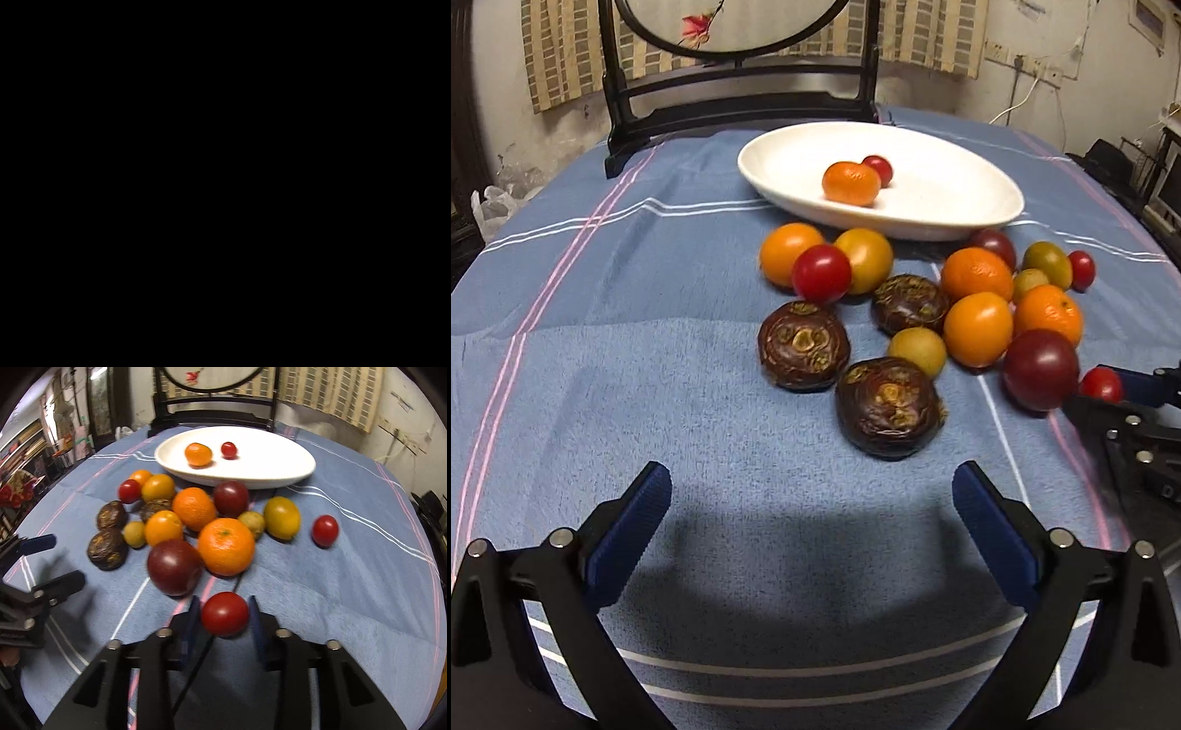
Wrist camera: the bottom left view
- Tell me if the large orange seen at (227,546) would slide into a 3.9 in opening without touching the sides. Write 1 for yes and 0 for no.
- 1
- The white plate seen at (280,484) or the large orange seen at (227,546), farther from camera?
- The white plate
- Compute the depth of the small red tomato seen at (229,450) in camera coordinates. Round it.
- Around 9 in
